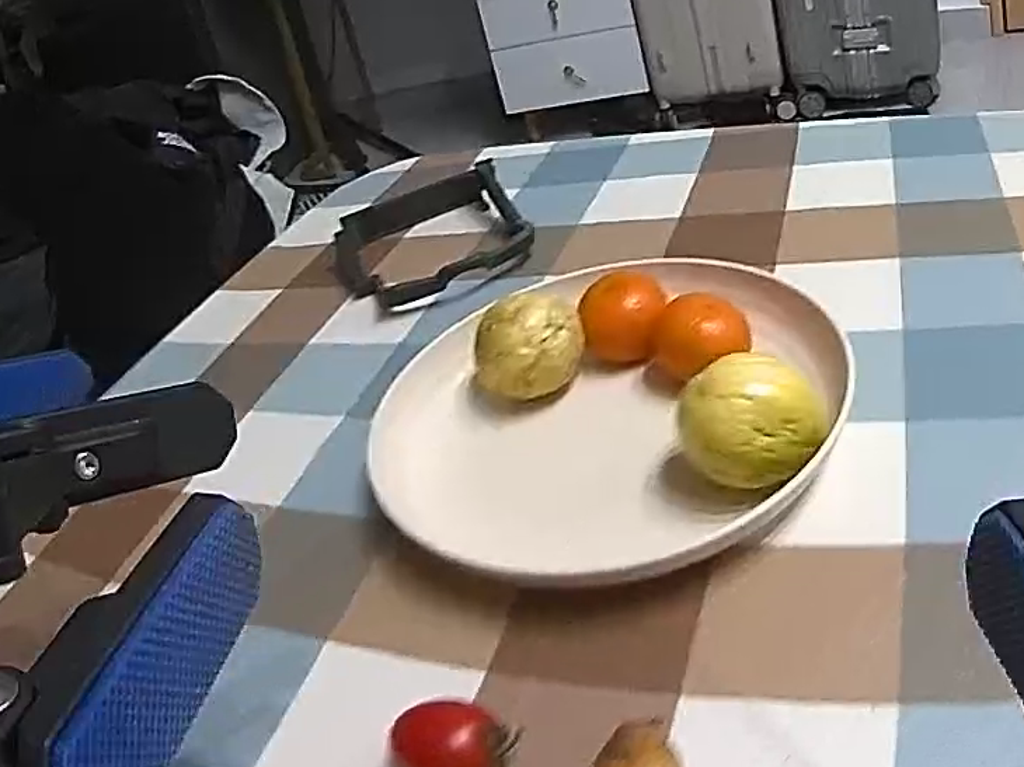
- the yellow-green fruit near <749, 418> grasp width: 5.3cm.
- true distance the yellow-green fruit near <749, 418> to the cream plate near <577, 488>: 8.7cm.
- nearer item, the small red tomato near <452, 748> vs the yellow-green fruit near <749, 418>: The small red tomato.
